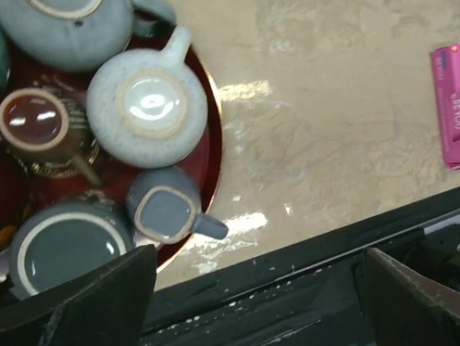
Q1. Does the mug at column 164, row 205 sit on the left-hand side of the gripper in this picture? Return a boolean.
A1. True

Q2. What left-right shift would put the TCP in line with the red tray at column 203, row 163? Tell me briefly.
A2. My estimate is 68 mm left.

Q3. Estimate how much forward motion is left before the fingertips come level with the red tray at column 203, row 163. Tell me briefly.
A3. Still 197 mm.

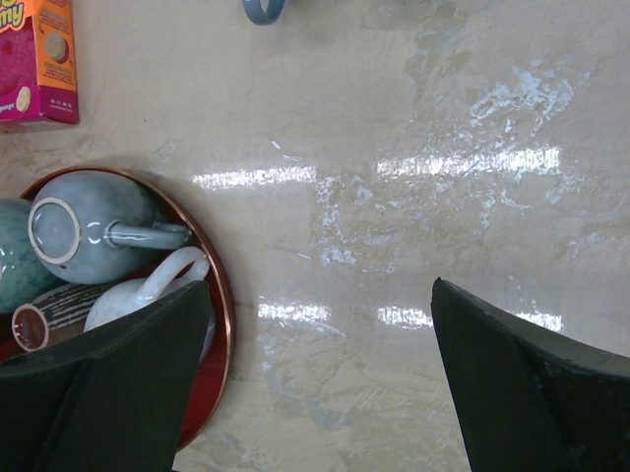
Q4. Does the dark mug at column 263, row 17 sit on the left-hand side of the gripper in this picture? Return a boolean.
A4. True

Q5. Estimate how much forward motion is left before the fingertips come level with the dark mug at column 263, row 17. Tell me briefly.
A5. Still 210 mm.

